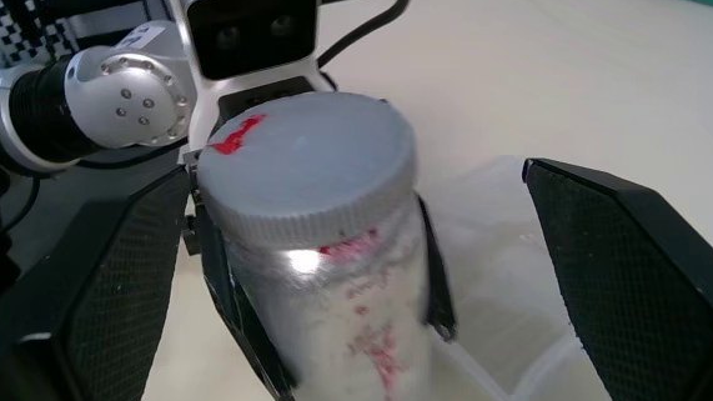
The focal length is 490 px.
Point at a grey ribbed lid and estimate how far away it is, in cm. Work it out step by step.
Position in the image: (309, 169)
Edge pixels: (202, 192), (414, 150)
Size in pixels = √((414 − 202)² + (192 − 150)²) = 216 px
Real size ≈ 4.3 cm
Distance from the camera = focal length × real size ÷ size in pixels = 490 × 4.3 ÷ 216 = 9.8 cm
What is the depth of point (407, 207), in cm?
9.6
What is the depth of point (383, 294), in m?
0.097
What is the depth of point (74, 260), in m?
0.063
